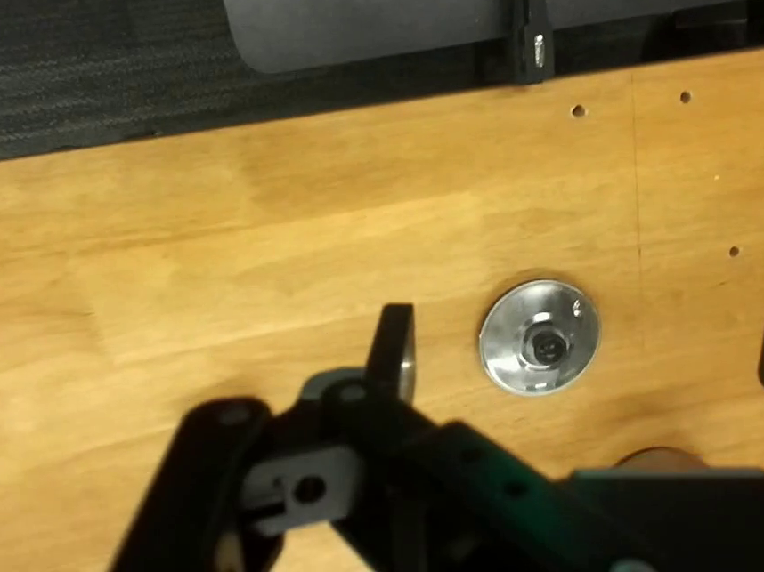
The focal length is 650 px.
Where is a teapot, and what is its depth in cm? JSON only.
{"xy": [662, 459], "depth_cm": 54.5}
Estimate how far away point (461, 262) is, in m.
0.478
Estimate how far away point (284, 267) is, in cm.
45.7
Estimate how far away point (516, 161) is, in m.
0.464
